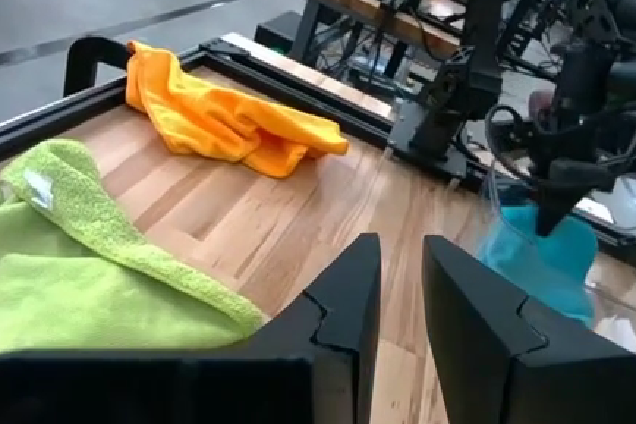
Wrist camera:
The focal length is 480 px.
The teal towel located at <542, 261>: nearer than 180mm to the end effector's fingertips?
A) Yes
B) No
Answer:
B) No
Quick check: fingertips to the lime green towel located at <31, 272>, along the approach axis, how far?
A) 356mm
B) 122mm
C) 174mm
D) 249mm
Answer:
C) 174mm
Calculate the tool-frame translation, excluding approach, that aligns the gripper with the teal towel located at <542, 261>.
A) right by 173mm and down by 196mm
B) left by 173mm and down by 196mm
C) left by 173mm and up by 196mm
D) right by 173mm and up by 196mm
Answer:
A) right by 173mm and down by 196mm
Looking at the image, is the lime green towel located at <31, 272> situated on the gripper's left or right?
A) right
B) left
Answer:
B) left
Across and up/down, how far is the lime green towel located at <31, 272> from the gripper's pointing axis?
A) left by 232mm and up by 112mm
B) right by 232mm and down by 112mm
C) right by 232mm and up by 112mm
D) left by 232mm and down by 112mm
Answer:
D) left by 232mm and down by 112mm
